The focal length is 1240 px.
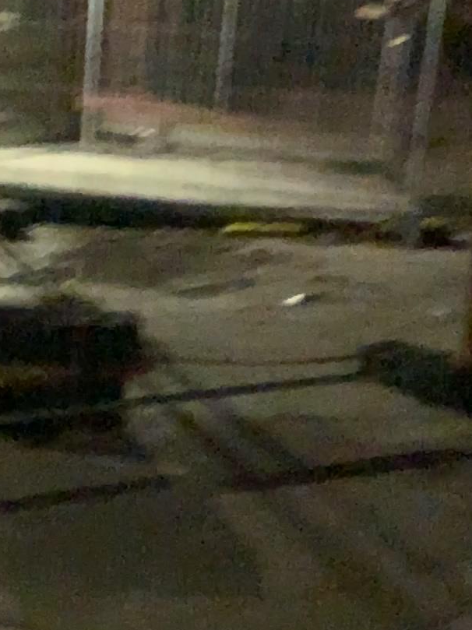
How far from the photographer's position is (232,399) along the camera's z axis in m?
4.77

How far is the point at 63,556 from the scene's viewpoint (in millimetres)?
3322

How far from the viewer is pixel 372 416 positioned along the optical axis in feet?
15.5

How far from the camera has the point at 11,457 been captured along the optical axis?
4022mm

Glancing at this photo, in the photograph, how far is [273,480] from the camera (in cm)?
398
